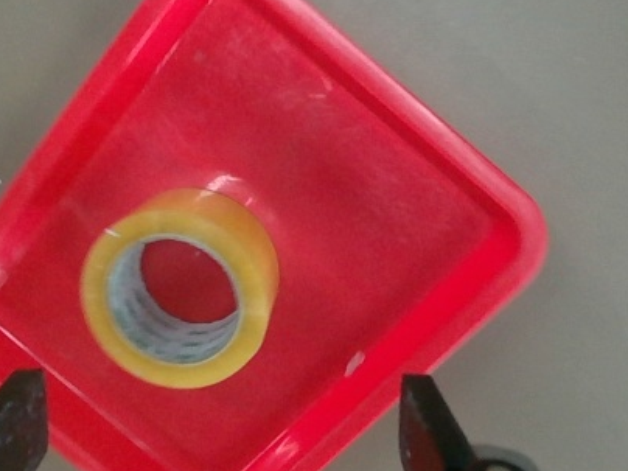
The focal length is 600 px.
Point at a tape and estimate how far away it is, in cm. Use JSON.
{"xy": [168, 352], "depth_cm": 36.5}
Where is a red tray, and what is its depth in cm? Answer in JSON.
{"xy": [227, 89], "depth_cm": 36.4}
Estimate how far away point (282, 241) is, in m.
0.381
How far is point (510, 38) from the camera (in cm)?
33.4
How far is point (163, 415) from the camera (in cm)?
42.2
